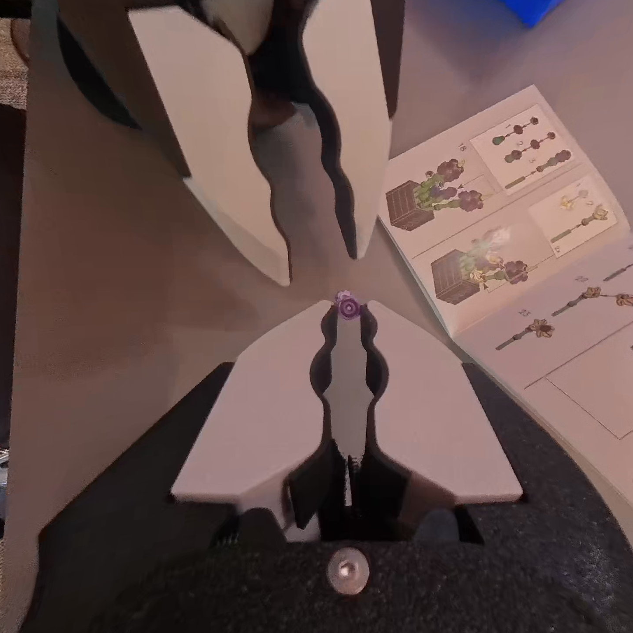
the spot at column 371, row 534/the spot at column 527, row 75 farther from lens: spot at column 527, row 75
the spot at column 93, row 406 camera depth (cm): 19
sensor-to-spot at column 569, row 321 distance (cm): 15
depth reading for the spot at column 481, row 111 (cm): 19
